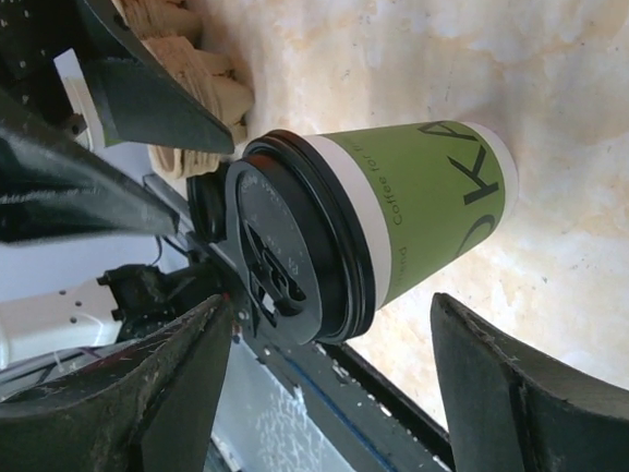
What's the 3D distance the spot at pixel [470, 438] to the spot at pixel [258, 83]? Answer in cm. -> 35.9
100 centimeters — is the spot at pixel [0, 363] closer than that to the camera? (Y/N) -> Y
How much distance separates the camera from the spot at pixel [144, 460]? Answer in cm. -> 8.3
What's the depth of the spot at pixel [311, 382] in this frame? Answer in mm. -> 503
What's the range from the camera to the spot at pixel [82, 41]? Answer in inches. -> 9.3
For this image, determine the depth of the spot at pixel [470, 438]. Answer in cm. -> 10.3
